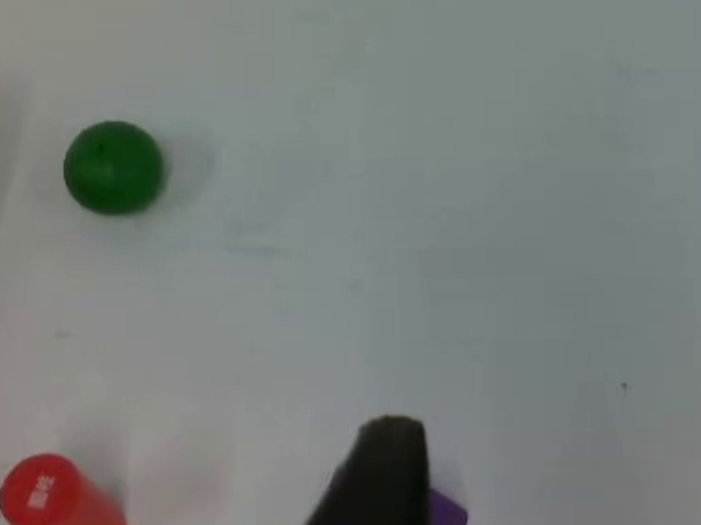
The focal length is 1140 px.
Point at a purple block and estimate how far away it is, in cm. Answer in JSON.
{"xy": [447, 518], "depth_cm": 46.1}
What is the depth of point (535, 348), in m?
0.507
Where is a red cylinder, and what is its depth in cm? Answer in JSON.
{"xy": [49, 499], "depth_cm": 41.3}
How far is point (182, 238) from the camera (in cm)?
54.3
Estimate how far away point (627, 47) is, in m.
0.602
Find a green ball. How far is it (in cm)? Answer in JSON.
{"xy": [114, 159], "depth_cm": 52.5}
